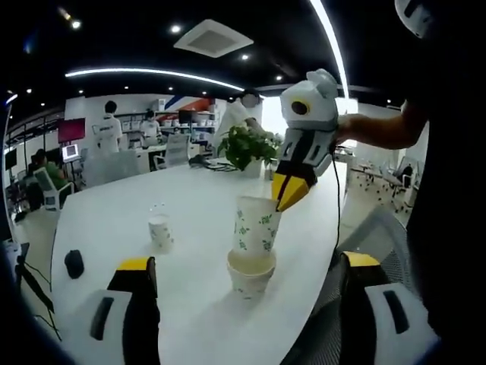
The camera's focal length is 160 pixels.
> Determine whether the potted plant at [247, 147] is narrower than 550 mm. True or false?
True.
> What is the depth value of the small cup at [162, 239]? Tell me briefly.
326 mm or so.
> Out of the white paper cup at [250, 274] and the potted plant at [247, 147], which is closer in? Tell me briefly.
Looks like the white paper cup.
